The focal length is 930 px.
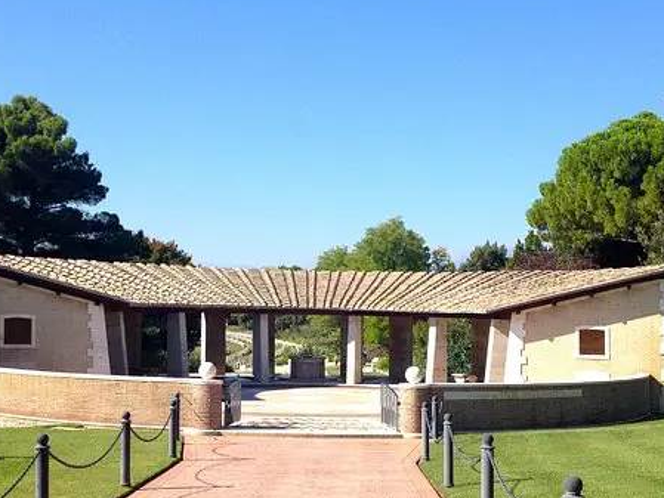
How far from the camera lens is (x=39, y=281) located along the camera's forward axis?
2579 cm

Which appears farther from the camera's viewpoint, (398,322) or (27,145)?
(27,145)

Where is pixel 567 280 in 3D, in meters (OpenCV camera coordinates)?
(7.34, 0.97, 28.74)

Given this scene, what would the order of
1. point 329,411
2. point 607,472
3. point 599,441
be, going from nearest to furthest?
1. point 607,472
2. point 599,441
3. point 329,411

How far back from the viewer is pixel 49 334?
26301mm

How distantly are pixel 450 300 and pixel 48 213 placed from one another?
2722 centimetres

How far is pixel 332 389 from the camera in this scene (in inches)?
1219

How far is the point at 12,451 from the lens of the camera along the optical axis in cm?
1632

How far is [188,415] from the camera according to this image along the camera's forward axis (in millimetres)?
20221

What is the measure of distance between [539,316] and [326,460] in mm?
11377

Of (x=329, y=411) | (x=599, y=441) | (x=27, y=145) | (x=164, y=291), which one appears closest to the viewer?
(x=599, y=441)

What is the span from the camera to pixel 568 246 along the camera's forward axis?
53744 mm

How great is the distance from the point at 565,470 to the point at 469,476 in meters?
1.45

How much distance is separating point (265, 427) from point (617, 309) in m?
10.9

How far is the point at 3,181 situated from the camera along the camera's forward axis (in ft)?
152

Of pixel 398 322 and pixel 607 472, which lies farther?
pixel 398 322

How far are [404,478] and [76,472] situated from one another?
16.6 ft

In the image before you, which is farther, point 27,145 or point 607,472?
point 27,145

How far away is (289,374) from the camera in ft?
127

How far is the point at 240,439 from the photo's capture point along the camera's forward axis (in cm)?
1923

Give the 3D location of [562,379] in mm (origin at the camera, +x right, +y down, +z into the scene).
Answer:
(6472, 3652, 25814)

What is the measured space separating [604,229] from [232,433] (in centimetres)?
3651

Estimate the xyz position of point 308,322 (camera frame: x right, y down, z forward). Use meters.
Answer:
(-1.80, 5.70, 71.47)
